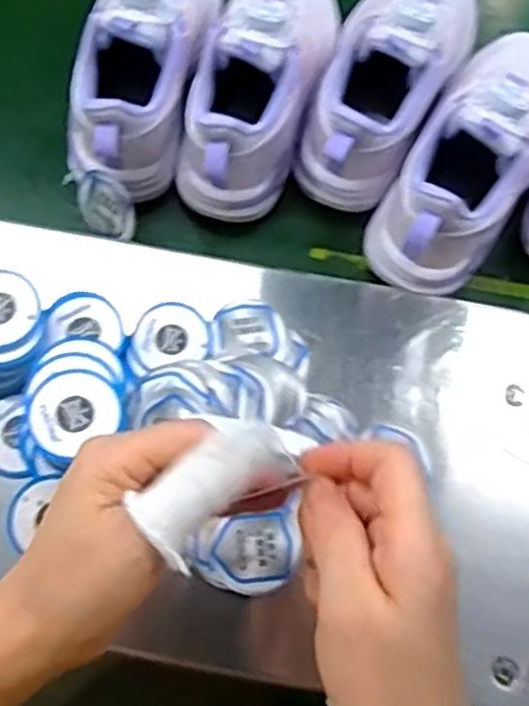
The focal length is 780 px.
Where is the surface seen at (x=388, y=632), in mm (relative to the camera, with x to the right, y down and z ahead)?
(42, 95, 278)

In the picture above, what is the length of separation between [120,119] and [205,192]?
0.077 meters

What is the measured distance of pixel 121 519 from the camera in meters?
0.298

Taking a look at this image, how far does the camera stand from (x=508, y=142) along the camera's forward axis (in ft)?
1.489

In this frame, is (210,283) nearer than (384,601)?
No

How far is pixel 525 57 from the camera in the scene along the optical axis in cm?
54.2

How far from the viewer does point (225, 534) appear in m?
0.435

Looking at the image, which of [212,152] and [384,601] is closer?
[384,601]

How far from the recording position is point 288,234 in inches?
21.84

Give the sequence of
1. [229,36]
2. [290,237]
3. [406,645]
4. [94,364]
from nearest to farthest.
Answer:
[406,645], [94,364], [229,36], [290,237]

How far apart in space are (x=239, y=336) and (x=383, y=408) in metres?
0.098

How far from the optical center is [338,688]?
0.284 meters

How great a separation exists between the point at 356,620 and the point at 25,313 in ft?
0.856

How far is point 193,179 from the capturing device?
0.506 meters

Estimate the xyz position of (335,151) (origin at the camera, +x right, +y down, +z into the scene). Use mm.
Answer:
(42, -120, 459)

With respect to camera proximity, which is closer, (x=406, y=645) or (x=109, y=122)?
(x=406, y=645)

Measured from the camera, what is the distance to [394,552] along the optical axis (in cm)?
28.7

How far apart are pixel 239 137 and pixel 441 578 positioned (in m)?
0.282

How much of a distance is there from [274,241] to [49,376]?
21.2cm

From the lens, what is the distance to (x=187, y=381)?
0.451 metres

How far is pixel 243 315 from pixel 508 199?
6.94 inches

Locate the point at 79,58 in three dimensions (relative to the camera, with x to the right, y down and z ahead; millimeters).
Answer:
(-117, -186, 475)

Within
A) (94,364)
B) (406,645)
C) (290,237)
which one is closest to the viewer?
(406,645)
